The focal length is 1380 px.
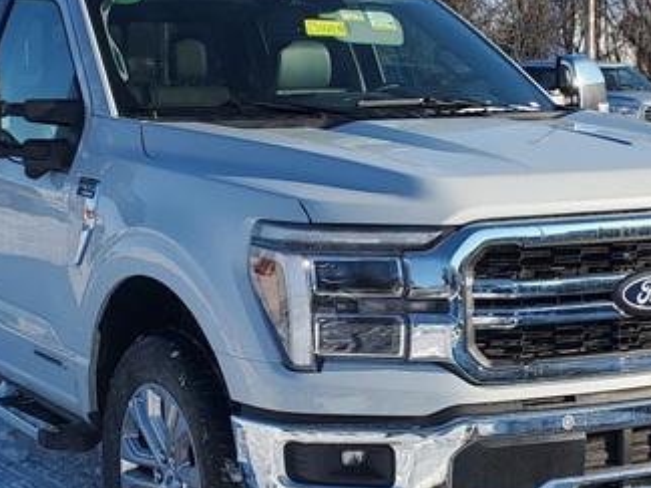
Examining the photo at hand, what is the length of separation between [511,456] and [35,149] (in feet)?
6.63

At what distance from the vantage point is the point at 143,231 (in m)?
4.08

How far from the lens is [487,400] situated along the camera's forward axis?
11.6 ft

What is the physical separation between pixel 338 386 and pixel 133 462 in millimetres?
955

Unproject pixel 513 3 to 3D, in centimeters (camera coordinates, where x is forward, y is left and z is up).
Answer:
(3539, -481, 617)

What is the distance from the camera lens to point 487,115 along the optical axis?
4.85 meters

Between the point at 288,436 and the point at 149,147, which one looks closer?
the point at 288,436

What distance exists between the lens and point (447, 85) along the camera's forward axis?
5.21 meters

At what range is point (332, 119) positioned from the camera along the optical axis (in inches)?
180

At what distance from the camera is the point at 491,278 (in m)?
3.57

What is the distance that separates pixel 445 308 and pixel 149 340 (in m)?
1.01

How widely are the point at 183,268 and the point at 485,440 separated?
0.98 m

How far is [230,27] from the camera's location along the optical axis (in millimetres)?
5084

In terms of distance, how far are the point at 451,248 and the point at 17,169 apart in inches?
79.7

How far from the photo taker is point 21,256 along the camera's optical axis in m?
4.94

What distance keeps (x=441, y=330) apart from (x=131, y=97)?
1650mm

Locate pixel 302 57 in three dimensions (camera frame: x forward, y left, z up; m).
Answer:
(5.08, 0.09, 0.69)

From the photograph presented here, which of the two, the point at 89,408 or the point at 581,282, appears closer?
the point at 581,282

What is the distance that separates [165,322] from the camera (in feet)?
13.9

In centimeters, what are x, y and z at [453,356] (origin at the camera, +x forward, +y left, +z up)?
(352, -32, -29)

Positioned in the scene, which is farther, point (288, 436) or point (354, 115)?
point (354, 115)
